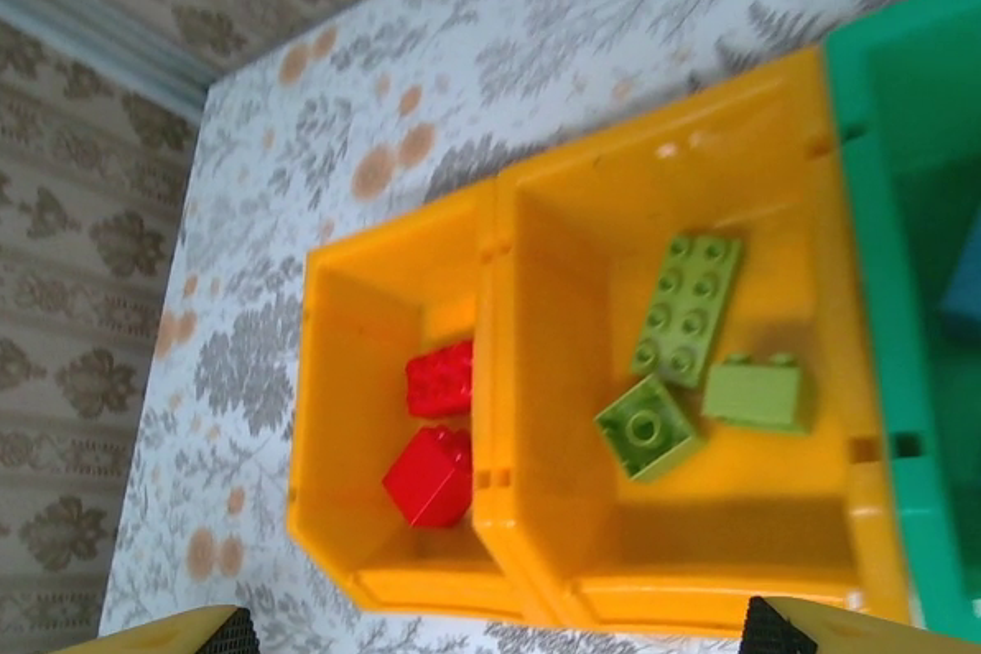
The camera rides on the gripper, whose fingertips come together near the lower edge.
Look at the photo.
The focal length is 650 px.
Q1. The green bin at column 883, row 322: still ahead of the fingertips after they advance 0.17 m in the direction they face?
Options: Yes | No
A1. No

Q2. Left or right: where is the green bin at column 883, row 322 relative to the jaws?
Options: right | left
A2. right

